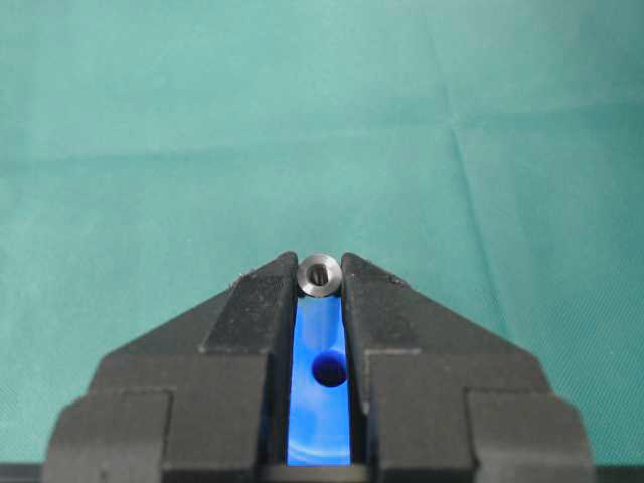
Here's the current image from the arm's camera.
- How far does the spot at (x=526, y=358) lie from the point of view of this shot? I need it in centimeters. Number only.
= 9.3
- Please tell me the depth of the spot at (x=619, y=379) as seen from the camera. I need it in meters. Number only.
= 0.275
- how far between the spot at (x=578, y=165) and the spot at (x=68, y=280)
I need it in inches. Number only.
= 9.8
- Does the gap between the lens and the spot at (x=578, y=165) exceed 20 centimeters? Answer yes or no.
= Yes.
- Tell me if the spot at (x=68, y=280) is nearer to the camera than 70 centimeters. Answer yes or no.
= Yes.
